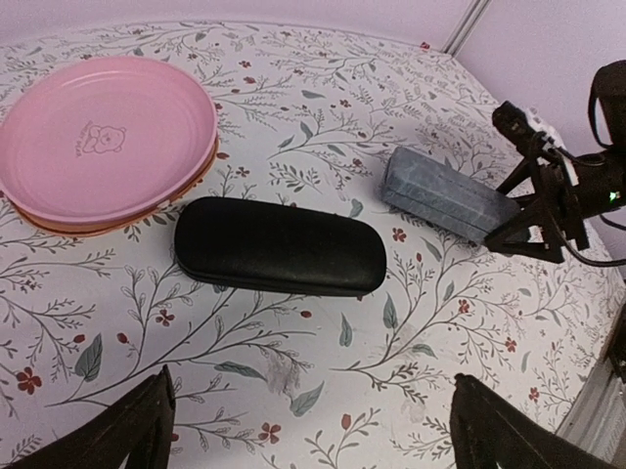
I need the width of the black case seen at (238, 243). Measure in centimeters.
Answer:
Approx. 6.0 cm
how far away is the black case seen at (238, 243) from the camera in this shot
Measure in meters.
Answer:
Approx. 0.219 m
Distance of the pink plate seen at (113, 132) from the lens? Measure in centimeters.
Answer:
Approx. 25.0 cm
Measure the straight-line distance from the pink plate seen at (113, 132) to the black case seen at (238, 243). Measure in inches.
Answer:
Approx. 6.3 in
